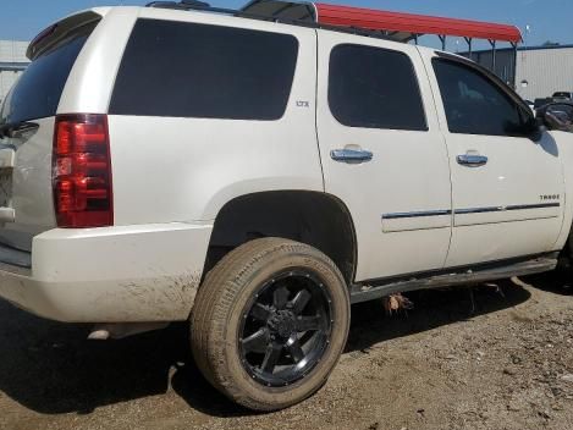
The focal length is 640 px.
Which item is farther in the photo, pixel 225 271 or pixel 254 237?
pixel 254 237

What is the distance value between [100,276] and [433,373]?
6.42 ft

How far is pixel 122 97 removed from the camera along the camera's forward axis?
2.75 meters

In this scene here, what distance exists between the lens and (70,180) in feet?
8.66

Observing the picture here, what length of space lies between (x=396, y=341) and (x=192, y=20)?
2.37m

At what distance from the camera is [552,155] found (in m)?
4.48

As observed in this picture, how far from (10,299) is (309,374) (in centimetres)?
147

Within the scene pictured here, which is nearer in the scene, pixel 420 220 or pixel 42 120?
pixel 42 120

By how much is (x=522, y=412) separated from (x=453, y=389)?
388 mm

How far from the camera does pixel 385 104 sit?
3615 mm

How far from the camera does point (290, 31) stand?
3.33 m

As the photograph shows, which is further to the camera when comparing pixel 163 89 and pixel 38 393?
pixel 38 393

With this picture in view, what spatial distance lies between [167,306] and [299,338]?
761 mm

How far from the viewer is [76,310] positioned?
2.72 m

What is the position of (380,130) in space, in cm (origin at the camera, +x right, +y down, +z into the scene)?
(52, -47, 350)

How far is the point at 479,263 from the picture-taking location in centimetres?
414

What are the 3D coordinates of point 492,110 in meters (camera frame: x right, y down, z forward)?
(1.40, -0.71, 4.27)

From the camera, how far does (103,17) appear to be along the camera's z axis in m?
2.90

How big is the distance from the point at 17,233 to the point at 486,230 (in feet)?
8.90

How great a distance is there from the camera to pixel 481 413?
3125 mm

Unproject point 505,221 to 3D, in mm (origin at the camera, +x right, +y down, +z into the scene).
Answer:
(1425, 44, 4119)
